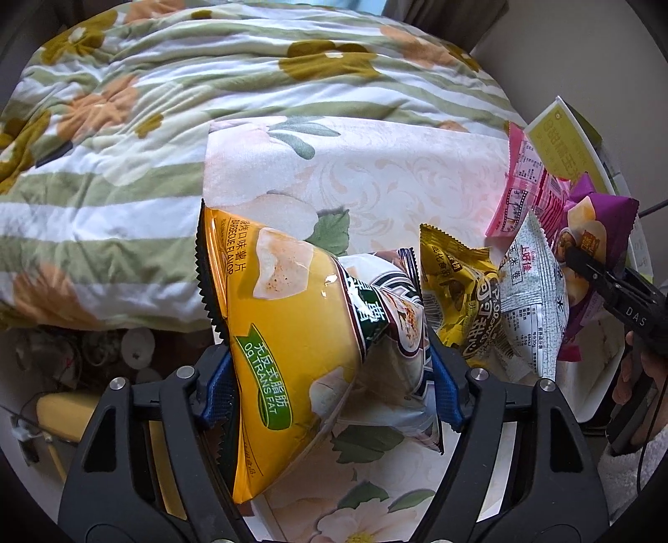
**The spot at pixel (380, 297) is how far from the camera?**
Maybe 3.6 in.

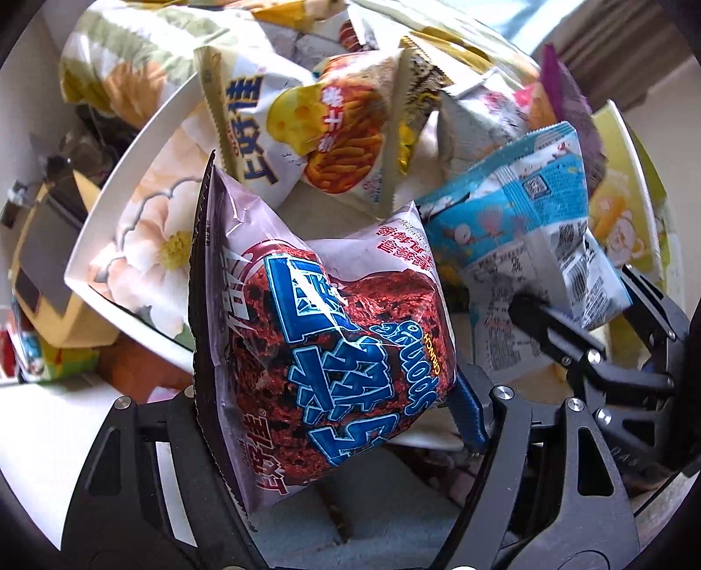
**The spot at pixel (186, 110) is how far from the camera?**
Maybe 6.5 in.

